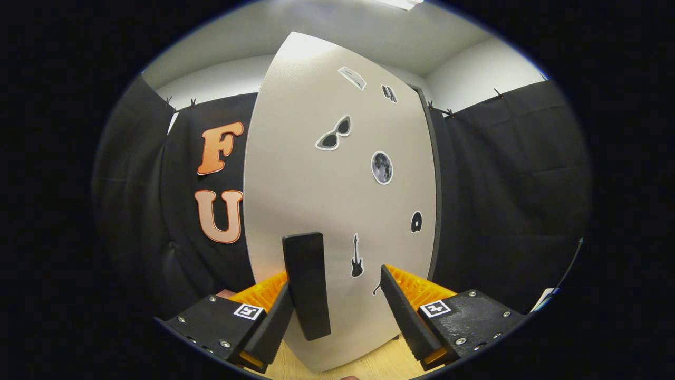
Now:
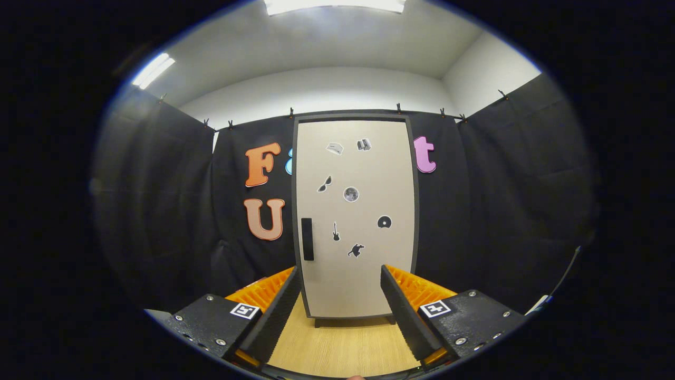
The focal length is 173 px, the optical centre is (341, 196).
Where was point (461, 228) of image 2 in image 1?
[453, 228]
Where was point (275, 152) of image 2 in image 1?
[236, 132]
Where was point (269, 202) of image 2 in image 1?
[224, 195]
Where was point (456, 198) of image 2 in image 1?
[448, 194]
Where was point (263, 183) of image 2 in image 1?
[218, 170]
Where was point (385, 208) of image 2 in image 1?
[413, 192]
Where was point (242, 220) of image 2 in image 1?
[193, 217]
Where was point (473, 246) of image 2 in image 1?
[466, 247]
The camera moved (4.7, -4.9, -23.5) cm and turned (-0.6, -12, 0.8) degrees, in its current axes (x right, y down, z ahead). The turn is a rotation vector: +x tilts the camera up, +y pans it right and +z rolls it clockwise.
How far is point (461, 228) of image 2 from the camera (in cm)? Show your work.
In image 1: (453, 228)
Lens distortion: too large to triangulate
Depth by eye: about 98.5 cm
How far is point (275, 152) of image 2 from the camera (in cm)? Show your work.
In image 1: (236, 132)
Lens distortion: too large to triangulate
Depth by eye: about 101.4 cm
